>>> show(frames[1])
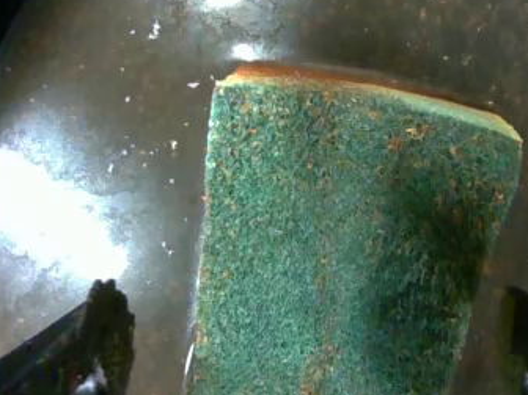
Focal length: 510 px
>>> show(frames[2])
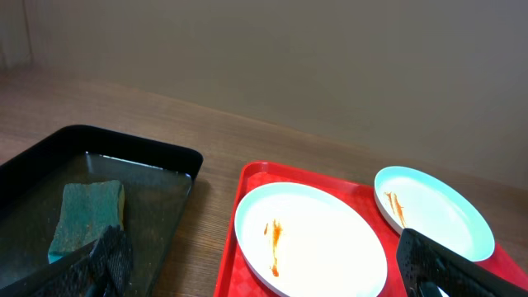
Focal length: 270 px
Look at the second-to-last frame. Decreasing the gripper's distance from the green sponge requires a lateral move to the right.
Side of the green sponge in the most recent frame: left.
